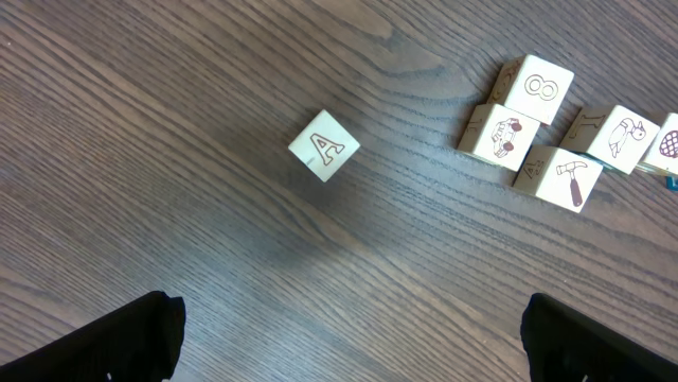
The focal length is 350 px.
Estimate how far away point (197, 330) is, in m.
0.248
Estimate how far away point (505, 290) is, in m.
0.243
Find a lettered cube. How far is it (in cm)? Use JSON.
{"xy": [500, 133], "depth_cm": 19.2}
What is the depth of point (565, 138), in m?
0.221
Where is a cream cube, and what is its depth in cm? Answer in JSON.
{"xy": [323, 146], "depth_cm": 19.4}
